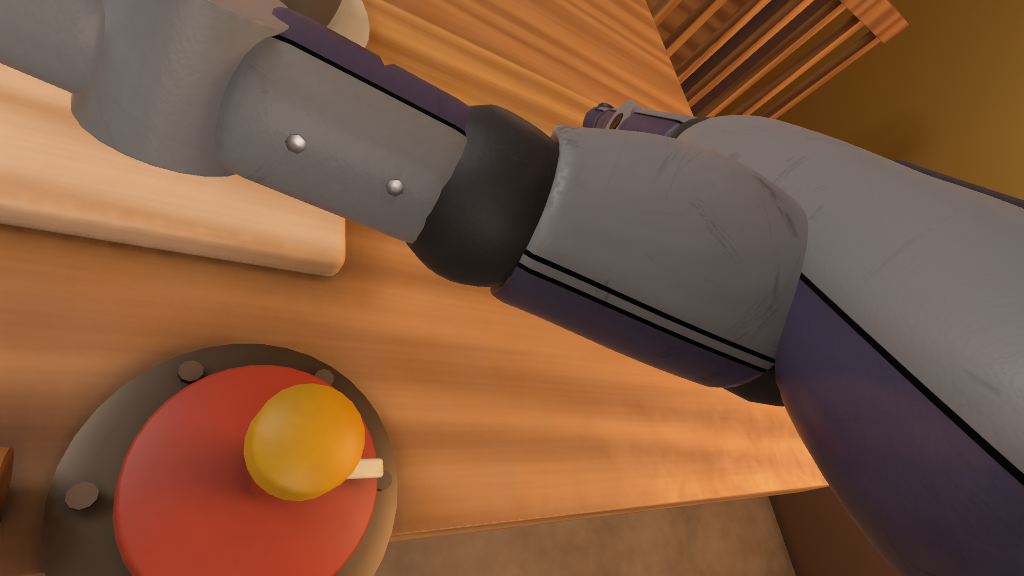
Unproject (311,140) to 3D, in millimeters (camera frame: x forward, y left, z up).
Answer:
(57, 22, 16)

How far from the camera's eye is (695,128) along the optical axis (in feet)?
0.388

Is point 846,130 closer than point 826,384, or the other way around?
point 826,384

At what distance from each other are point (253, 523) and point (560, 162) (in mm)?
252

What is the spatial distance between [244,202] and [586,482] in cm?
33.4

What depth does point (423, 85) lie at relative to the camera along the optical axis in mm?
64

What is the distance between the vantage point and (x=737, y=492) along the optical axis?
0.542 m

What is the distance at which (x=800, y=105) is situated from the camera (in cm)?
192.6

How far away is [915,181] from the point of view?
0.070m

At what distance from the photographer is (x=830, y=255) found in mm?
67

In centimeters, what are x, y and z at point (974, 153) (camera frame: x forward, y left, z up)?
(148.5, -129.9, 37.8)

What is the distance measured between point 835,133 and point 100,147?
2.063m

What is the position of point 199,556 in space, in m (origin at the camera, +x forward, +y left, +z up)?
(0.232, 0.137, -0.118)

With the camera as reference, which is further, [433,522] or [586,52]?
[586,52]

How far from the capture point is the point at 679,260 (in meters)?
0.066

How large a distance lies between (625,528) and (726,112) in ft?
5.480

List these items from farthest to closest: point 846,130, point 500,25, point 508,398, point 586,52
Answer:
1. point 846,130
2. point 586,52
3. point 500,25
4. point 508,398

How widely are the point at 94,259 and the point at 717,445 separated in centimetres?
55.5

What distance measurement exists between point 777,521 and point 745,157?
6.926 ft

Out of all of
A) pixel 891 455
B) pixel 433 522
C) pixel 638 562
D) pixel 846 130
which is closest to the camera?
pixel 891 455

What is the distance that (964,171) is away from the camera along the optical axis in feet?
4.913

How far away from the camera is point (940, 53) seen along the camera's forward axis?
1590 millimetres

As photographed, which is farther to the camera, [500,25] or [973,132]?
[973,132]
